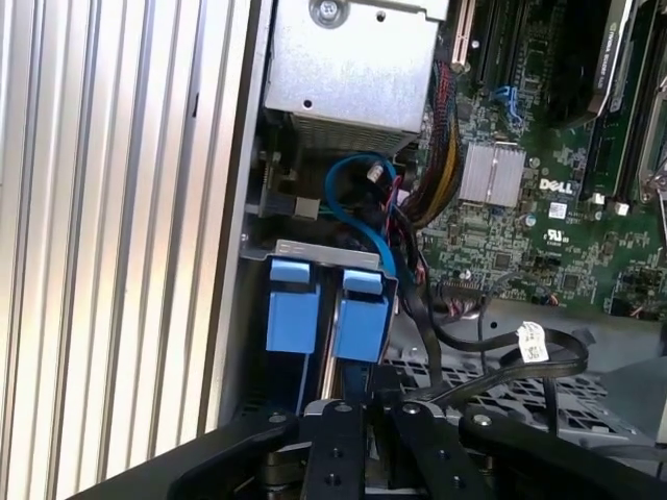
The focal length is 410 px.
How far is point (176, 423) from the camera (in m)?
0.346
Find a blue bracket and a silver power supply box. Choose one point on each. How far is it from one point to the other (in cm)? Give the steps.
Blue bracket: at (295, 297), depth ≈ 17.6 cm
Silver power supply box: at (350, 65), depth ≈ 15.8 cm
Difference in the image plane ≈ 9.4 cm
Depth difference = 17.6 - 15.8 = 1.8 cm
Straight-line distance = sqrt(difference in the image plane^2 + depth difference^2) = sqrt(9.4^2 + 1.8^2) = 9.6 cm
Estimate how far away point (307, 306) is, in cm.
17.7
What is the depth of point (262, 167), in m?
0.187
